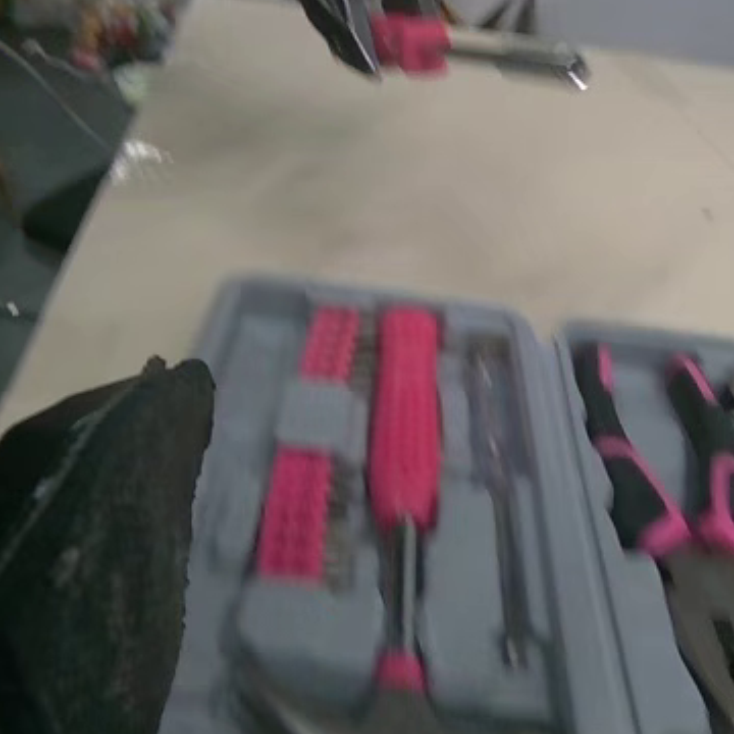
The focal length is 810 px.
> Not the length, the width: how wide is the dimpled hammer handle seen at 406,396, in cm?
about 2.1 cm
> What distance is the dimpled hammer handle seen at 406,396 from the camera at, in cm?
about 26.0 cm
